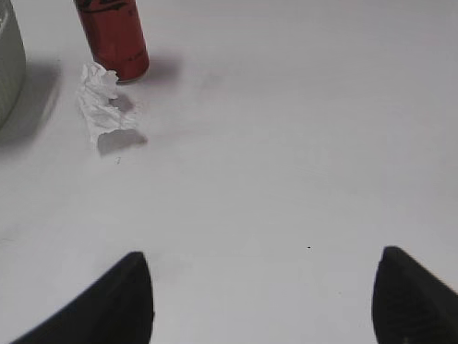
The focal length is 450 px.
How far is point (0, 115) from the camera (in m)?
0.463
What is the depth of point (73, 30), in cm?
59.8
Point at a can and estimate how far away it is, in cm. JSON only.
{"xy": [113, 29], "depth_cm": 47.8}
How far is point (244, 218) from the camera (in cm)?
39.9
